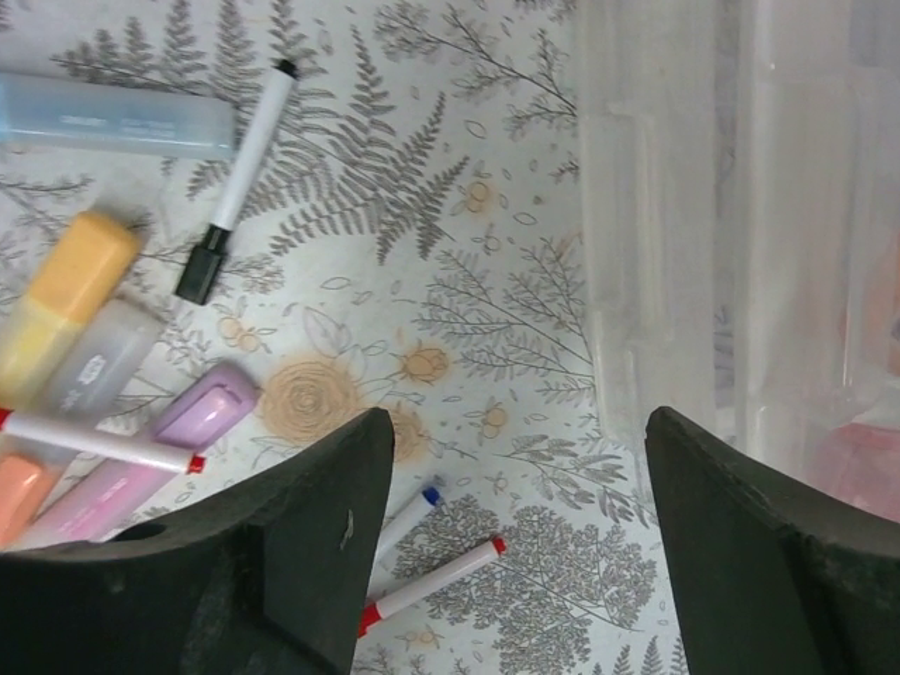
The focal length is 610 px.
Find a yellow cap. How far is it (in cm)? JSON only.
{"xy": [92, 256], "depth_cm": 22.9}
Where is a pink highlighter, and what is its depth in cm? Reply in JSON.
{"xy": [215, 401], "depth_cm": 25.4}
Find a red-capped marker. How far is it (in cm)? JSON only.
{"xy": [488, 551], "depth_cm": 31.4}
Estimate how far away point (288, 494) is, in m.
0.09
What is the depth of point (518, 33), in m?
0.26
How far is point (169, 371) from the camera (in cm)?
26.3
